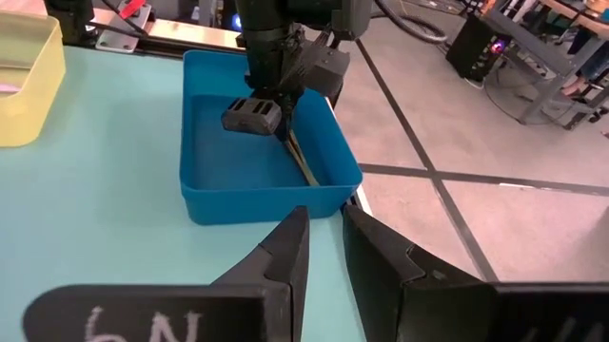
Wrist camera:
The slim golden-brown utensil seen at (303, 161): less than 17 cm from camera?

no

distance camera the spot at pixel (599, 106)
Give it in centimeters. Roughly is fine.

It's roughly 280 cm from the lens.

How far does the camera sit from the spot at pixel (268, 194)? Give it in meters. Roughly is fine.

0.29 m, roughly.

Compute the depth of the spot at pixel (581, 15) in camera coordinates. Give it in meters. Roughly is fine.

Somewhere near 2.39 m.

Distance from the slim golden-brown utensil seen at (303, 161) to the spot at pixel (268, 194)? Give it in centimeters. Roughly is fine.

roughly 13 cm

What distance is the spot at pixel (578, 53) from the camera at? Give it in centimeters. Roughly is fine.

I'd say 234 cm.

